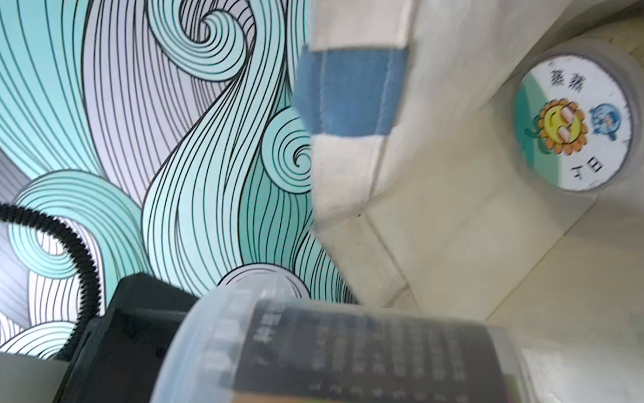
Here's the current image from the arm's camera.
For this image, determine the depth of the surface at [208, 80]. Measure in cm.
59.8 cm.
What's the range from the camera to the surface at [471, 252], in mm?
It's about 244 mm away.
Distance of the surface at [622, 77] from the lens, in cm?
It's roughly 19.2 cm from the lens.
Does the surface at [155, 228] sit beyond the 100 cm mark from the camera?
no
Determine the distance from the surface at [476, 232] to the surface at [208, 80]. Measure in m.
Just about 0.472 m.
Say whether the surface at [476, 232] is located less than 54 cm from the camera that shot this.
yes
